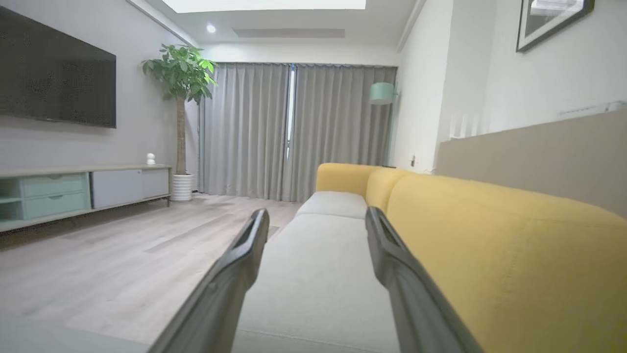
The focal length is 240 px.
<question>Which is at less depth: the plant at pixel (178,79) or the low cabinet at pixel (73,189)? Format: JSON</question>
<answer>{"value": "low cabinet"}</answer>
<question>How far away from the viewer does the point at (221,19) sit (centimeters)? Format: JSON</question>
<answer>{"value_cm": 298.0}</answer>
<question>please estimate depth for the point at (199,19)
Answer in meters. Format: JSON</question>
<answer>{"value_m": 3.017}</answer>
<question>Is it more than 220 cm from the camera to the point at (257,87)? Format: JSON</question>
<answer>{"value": true}</answer>
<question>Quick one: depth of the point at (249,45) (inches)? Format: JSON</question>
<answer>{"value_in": 137.6}</answer>
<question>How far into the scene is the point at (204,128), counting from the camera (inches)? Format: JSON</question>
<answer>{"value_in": 149.3}</answer>
